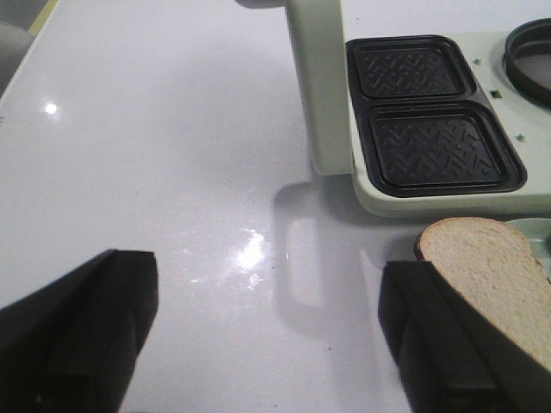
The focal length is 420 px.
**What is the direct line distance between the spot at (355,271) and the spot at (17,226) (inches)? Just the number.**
13.4

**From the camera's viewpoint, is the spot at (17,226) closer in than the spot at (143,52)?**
yes

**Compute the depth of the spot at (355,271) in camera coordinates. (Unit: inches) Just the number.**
15.3

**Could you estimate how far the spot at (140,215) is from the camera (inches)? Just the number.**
17.4

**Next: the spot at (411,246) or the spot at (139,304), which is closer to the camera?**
spot at (139,304)

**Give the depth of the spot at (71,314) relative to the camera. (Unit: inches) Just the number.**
3.3

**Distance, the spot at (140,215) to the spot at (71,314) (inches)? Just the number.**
14.6

